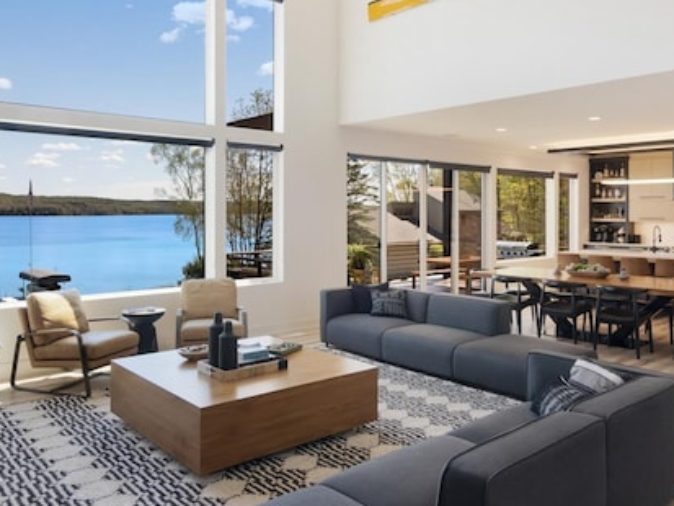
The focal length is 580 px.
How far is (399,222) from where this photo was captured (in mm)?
8886

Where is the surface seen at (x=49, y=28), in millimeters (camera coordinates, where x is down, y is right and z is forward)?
(-2322, -2969, 5928)

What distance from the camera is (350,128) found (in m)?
8.05

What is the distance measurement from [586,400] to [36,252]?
209 inches

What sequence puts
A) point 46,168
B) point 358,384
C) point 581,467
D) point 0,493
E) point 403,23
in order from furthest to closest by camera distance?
point 403,23 → point 46,168 → point 358,384 → point 0,493 → point 581,467

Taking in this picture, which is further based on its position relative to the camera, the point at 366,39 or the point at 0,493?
the point at 366,39

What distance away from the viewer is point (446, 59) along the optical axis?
647 centimetres

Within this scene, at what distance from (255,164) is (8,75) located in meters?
2.85

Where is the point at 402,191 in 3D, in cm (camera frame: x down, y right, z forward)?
(-94, 100, 891)

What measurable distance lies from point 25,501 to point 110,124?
4.03 metres

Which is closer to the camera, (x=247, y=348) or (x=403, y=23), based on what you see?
(x=247, y=348)

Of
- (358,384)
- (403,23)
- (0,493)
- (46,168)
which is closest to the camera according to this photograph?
(0,493)

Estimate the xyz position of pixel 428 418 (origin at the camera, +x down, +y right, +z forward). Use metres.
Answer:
(1.20, 0.67, 4.32)

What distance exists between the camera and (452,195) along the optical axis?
31.4ft

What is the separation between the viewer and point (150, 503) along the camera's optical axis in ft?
10.1

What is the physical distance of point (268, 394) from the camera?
3582 mm

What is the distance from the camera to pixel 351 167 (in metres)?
8.37

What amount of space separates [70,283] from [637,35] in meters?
5.88

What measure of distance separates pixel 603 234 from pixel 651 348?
18.9ft

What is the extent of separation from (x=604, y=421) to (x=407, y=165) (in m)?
6.83

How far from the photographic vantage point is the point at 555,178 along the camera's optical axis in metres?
11.3

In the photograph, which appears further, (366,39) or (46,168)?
(366,39)

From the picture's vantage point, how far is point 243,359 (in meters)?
4.10
